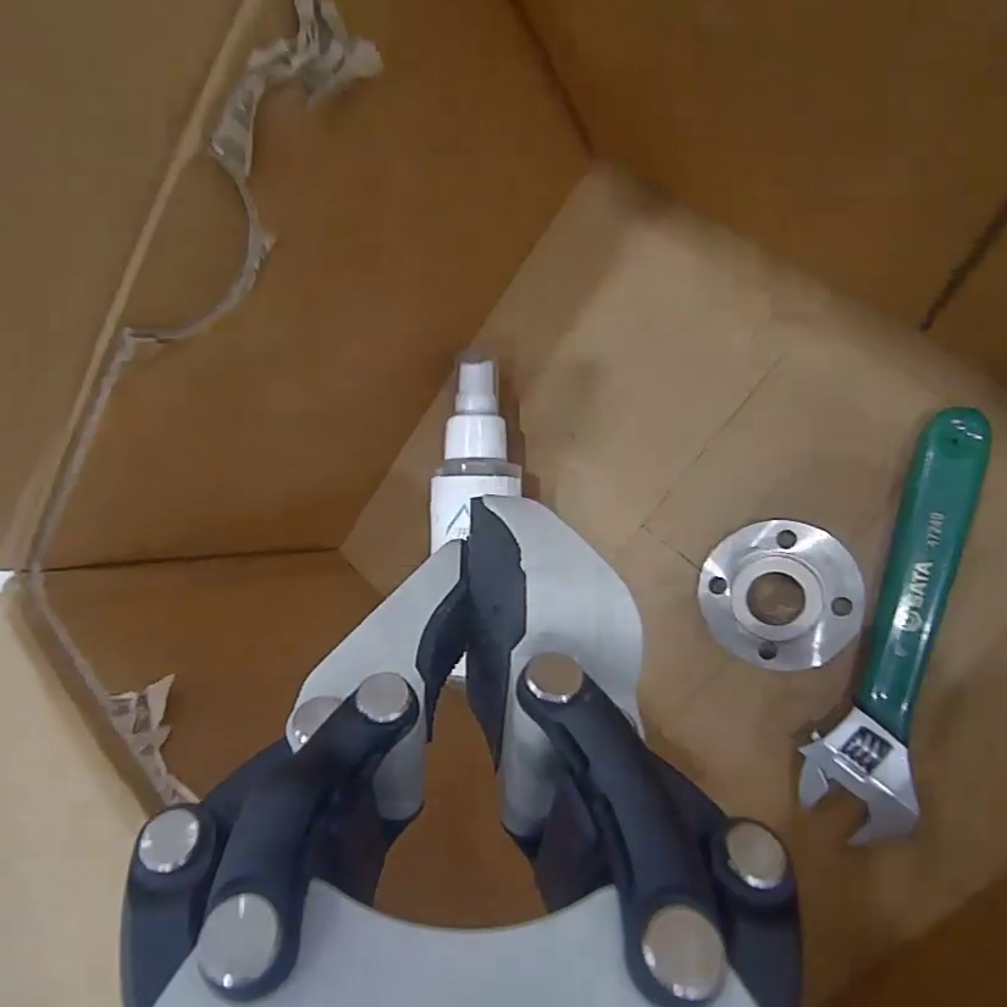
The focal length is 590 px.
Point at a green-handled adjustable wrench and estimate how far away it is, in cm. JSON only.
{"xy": [864, 756], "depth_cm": 20.1}
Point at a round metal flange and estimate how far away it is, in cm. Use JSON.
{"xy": [783, 595], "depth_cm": 21.7}
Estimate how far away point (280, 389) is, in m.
0.21
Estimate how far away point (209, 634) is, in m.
0.20
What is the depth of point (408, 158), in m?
0.18
